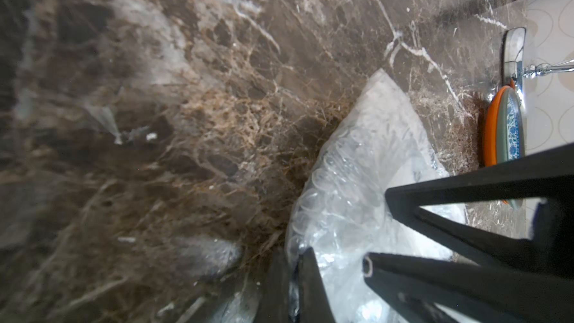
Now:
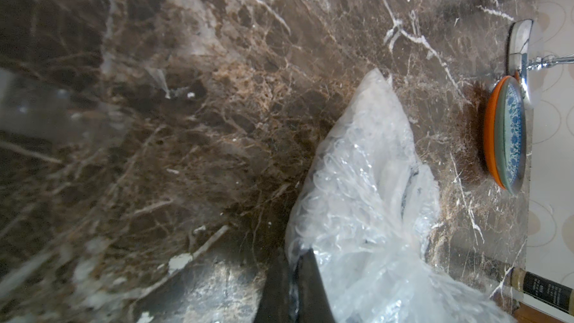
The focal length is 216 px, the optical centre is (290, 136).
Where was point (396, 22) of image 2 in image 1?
[396, 34]
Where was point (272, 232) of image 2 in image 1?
[261, 293]
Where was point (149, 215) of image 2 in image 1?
[92, 304]
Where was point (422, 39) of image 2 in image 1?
[423, 51]
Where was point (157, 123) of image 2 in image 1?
[102, 179]
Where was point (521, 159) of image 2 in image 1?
hidden
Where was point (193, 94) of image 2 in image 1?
[154, 136]
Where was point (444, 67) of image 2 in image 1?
[445, 79]
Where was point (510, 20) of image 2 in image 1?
[503, 28]
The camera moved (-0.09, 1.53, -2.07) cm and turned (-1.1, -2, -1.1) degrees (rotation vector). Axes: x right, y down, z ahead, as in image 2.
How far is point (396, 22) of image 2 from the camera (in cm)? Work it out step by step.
Same point in image 1: (396, 34)
Lens distortion: small, but non-square pixels can throw off triangulation
Depth by eye ≈ 18.3 cm
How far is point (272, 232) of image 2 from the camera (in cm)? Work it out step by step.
Same point in image 1: (261, 293)
Lens distortion: small, but non-square pixels can throw off triangulation
Depth by eye ≈ 12.1 cm
